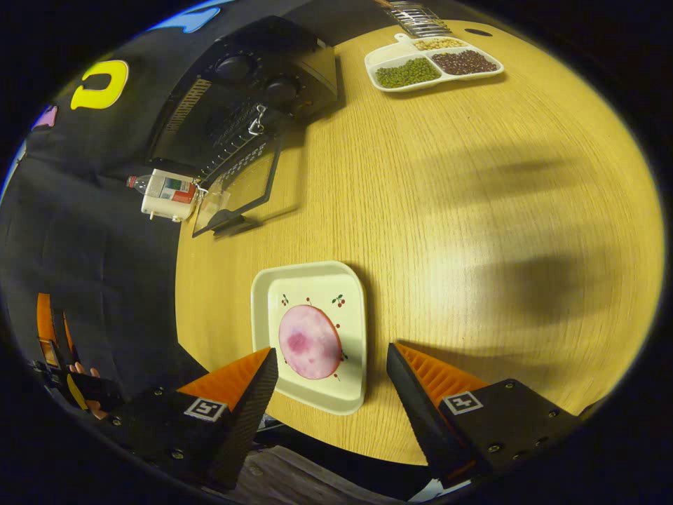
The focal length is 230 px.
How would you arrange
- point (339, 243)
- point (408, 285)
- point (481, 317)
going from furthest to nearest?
1. point (339, 243)
2. point (408, 285)
3. point (481, 317)

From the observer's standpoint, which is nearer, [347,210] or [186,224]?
[347,210]

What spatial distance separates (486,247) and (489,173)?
6.1 centimetres

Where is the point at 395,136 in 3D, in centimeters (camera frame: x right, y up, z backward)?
(5.6, 12.3, -17.8)

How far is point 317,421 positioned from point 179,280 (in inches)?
25.66

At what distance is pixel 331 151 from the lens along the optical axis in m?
0.23

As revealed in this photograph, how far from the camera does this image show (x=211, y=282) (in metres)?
0.38

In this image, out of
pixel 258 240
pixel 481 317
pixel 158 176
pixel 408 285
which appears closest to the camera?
pixel 481 317

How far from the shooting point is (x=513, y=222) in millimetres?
112

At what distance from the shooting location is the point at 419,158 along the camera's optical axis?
0.16m

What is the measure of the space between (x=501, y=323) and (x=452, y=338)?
0.119 ft

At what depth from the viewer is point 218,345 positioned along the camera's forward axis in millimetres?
338

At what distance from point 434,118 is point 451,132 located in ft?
0.09

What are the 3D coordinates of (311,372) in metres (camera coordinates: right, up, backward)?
(-0.022, -0.127, -0.181)

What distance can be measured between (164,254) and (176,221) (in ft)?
0.95

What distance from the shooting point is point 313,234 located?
0.735 ft

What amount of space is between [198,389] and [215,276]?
0.34 metres

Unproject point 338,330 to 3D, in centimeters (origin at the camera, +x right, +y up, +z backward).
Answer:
(0.2, -7.5, -17.9)

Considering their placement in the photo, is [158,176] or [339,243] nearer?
[339,243]

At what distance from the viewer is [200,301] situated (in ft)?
1.39

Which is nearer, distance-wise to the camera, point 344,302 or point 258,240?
point 344,302

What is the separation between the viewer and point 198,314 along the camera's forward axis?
1.403ft

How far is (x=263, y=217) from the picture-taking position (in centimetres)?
28.9
